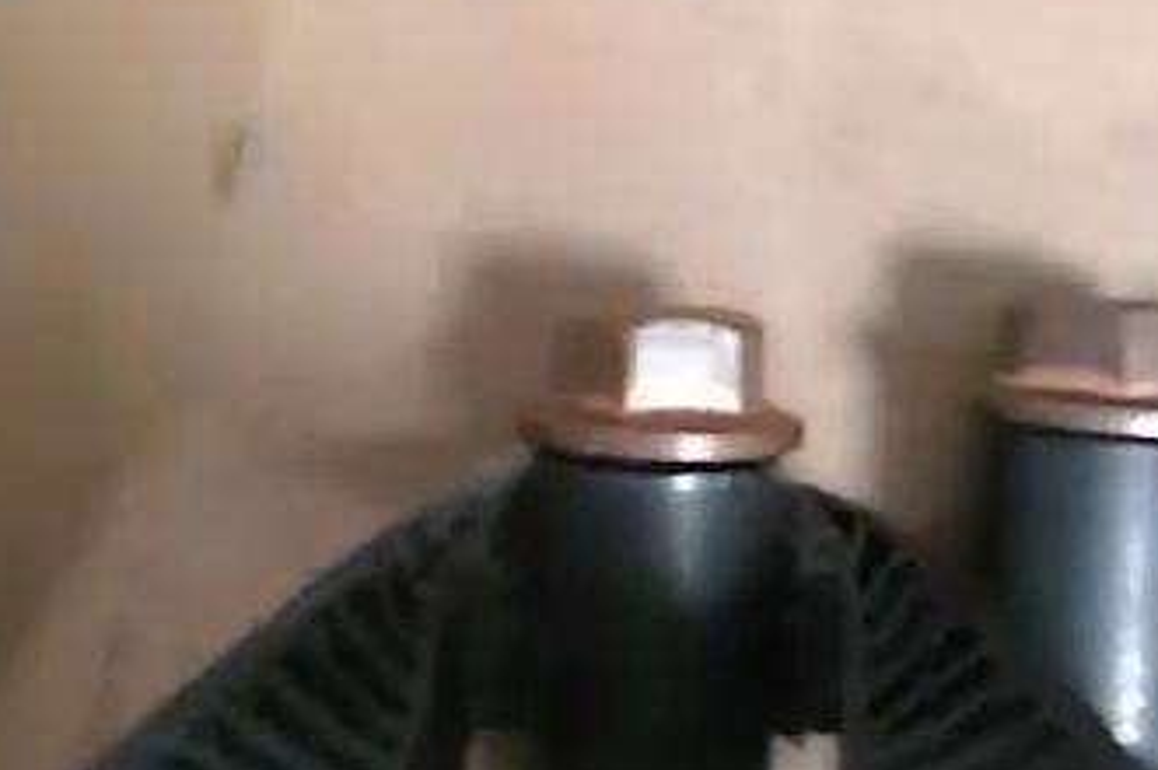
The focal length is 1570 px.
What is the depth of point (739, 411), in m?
0.105
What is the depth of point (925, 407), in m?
0.123
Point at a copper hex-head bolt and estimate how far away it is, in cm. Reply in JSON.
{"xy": [662, 383], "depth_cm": 10.4}
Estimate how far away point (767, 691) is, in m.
0.107
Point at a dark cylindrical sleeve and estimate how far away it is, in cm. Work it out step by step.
Location: (645, 743)
Edge pixels: (529, 708), (774, 719)
Span in the image = √((774 − 529)² + (719 − 708)²) = 245 px
Physical span ≈ 1.7 cm
Depth = focal length × physical span ÷ span in the image = 1570 × 1.7 ÷ 245 = 10.9 cm
